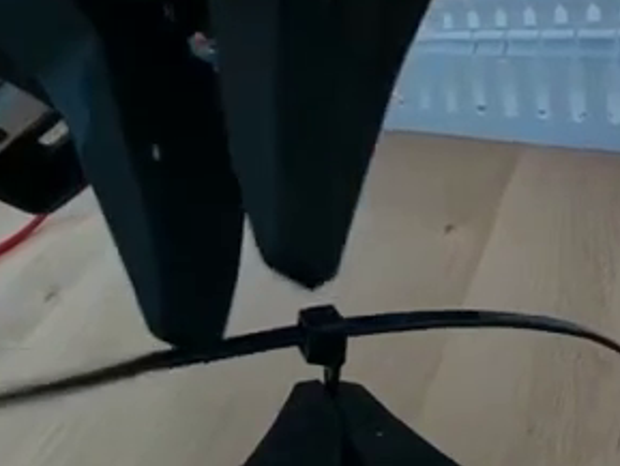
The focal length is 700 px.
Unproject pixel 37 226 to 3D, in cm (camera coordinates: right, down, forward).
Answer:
(-14.7, -0.3, 36.9)

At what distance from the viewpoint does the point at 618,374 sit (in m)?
0.189

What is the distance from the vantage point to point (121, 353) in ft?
0.842

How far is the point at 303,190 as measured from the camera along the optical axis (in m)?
0.090

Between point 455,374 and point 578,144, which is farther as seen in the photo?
point 578,144

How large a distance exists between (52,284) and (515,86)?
218mm

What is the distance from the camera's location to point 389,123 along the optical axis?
1.139 ft

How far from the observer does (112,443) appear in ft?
0.715

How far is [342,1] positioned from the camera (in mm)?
91

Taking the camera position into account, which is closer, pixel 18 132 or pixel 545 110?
pixel 18 132

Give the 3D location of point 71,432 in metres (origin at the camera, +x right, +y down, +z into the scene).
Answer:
(-0.081, 0.068, 0.227)

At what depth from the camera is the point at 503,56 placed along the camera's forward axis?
28.6 centimetres

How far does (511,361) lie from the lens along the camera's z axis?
203 millimetres

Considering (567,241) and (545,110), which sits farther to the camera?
(545,110)

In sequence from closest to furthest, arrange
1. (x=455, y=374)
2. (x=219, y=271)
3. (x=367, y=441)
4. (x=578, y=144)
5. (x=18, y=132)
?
(x=367, y=441)
(x=219, y=271)
(x=18, y=132)
(x=455, y=374)
(x=578, y=144)

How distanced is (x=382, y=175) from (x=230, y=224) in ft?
0.669

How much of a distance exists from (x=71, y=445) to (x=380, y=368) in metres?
0.105

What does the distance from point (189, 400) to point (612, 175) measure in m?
0.176

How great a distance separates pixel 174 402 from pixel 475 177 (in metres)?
0.152

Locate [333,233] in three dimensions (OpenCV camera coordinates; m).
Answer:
(0.003, 0.000, 0.095)

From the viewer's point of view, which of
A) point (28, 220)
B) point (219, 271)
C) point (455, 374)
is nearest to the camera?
point (219, 271)

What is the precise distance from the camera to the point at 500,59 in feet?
0.943

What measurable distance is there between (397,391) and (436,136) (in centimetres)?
15.9
